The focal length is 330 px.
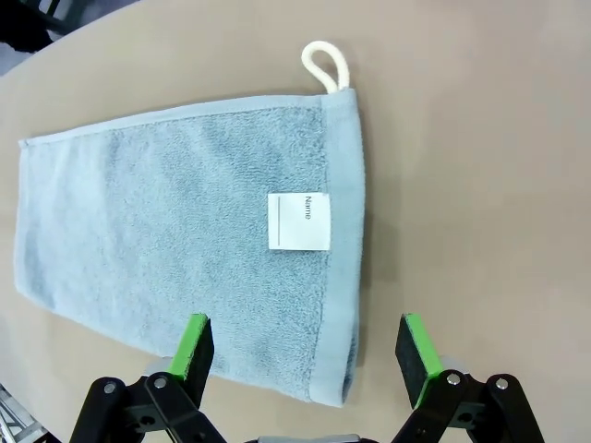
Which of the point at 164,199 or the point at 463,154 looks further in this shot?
the point at 164,199

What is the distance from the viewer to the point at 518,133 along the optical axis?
0.467 ft

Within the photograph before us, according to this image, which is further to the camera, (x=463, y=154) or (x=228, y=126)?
(x=228, y=126)

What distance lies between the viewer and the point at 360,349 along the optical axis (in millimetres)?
189

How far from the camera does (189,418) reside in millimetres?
77

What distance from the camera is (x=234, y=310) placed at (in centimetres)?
20.8

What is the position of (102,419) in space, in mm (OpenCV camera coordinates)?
(-53, 52, 69)

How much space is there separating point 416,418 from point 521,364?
5.40 inches

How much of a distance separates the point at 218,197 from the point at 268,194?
1.30 inches

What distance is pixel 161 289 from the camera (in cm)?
22.6

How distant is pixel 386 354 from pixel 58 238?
0.987 ft

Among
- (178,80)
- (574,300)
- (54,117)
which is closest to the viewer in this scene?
(574,300)

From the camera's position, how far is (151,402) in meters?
0.083

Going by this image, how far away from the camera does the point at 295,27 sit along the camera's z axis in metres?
0.170

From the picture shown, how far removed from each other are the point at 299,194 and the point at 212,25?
4.98 inches

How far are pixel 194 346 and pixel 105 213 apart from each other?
0.178 m

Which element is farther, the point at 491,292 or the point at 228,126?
the point at 228,126

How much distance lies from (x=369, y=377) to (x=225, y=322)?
9.9 centimetres

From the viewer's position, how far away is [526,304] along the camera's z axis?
0.502 ft

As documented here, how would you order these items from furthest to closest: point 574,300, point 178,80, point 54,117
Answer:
1. point 54,117
2. point 178,80
3. point 574,300

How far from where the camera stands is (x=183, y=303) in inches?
8.71

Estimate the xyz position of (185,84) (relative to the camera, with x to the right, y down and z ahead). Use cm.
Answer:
(-7.4, -9.4, 19.8)

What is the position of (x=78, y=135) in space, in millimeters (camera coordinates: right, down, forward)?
(-187, -79, 236)
